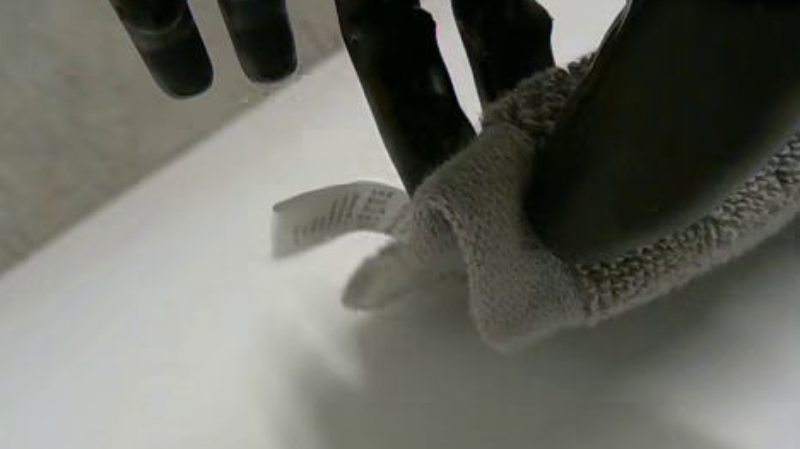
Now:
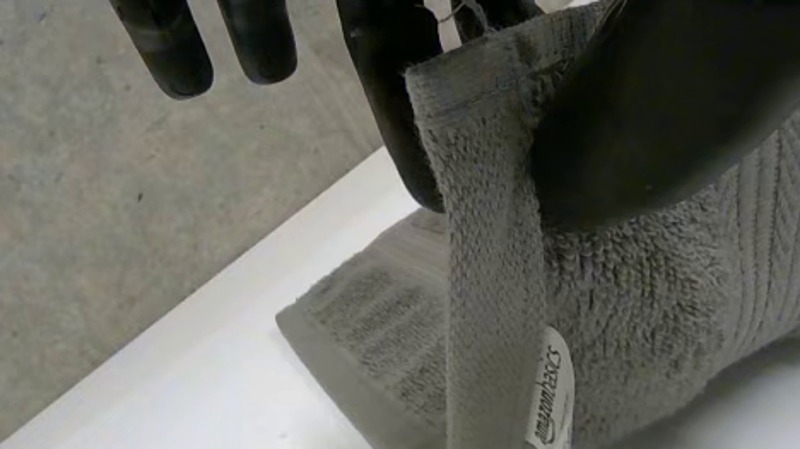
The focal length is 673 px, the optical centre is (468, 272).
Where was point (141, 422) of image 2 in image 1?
[50, 332]
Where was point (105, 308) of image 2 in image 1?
[30, 198]
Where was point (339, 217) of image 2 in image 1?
[289, 122]
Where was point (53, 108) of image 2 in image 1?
out of view
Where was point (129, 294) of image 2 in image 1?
[57, 185]
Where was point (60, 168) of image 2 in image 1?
out of view
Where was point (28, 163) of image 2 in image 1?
out of view
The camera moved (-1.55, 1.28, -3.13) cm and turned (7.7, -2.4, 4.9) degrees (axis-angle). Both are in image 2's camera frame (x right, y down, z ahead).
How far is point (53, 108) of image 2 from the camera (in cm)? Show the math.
In image 1: out of view, so can't triangulate
Estimated depth ≈ 57.3 cm
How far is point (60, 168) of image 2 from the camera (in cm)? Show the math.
In image 1: out of view, so can't triangulate
Estimated depth ≈ 58.2 cm
